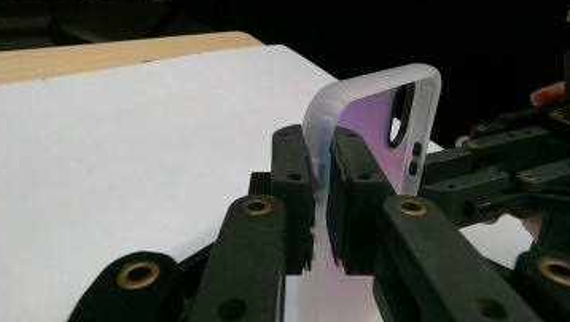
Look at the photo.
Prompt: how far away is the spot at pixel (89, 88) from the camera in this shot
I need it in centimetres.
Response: around 37.0 centimetres

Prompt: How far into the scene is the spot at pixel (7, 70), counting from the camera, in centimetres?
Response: around 38.0 centimetres

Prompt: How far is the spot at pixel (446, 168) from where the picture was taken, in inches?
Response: around 6.9 inches

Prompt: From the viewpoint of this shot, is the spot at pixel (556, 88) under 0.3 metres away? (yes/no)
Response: yes

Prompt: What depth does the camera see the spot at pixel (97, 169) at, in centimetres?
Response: around 29.4 centimetres

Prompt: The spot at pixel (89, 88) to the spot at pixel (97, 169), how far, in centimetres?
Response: around 12.4 centimetres

